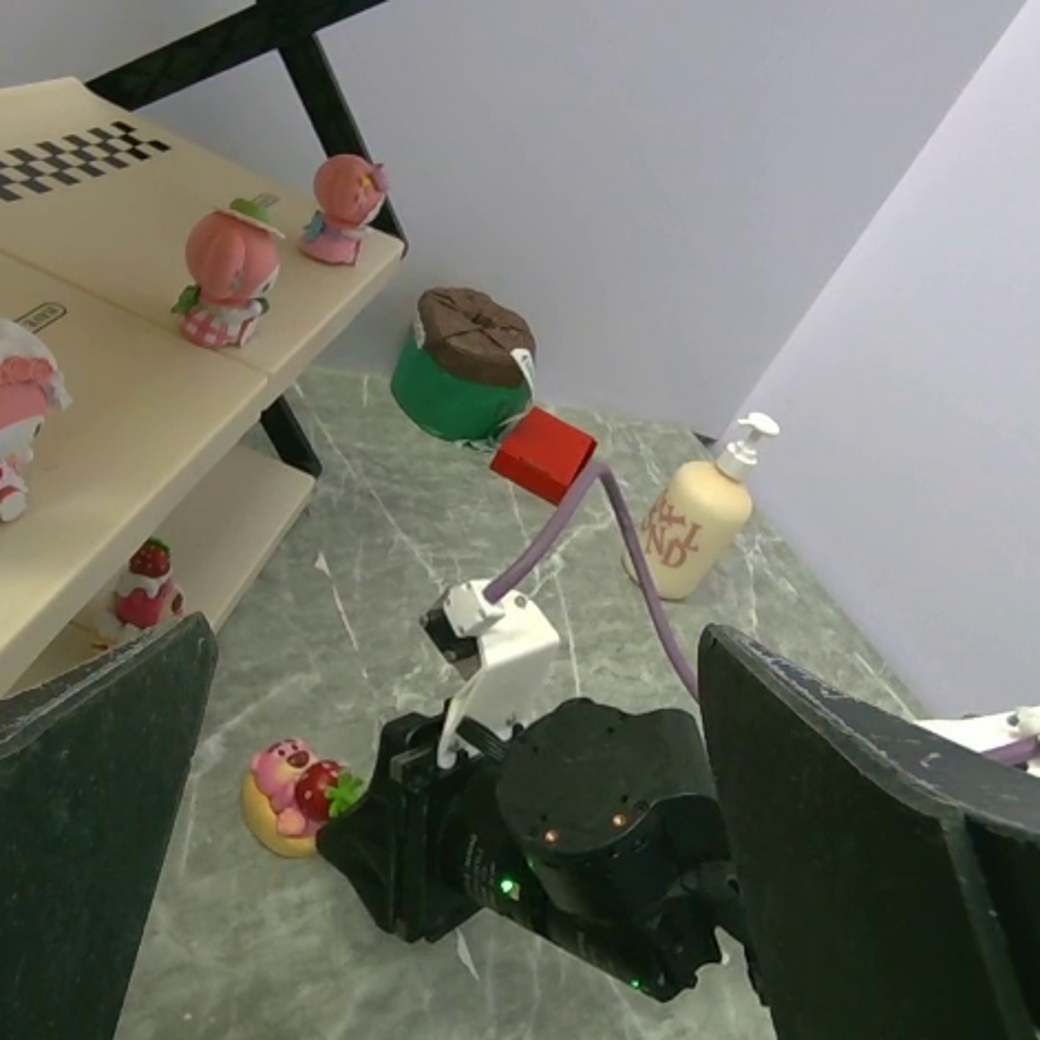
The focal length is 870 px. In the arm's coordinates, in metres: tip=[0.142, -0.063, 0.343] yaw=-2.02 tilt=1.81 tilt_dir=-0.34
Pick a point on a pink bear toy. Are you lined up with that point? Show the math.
Pink bear toy: at (230, 252)
Spot straight below the gripper: (281, 926)
Gap right in the picture ≈ -0.087 m
Gap up in the picture ≈ 0.241 m
Picture right, in the arm's axes = (cos(yaw), sin(yaw)) = (cos(-2.02), sin(-2.02)) = (-0.434, -0.901)
Picture up, in the arm's axes = (-sin(yaw), cos(yaw)) = (0.901, -0.434)
Move = gap right * picture right + gap up * picture up = -0.087 * (-0.434, -0.901) + 0.241 * (0.901, -0.434) = (0.255, -0.026) m
Goal = tip + move = (0.142, -0.063) + (0.255, -0.026) = (0.397, -0.089) m
Length of the move = sqrt(0.255^2 + (-0.026)^2) = 0.256 m
Lined up (within 0.02 m)? 0.256 >= 0.02, so no
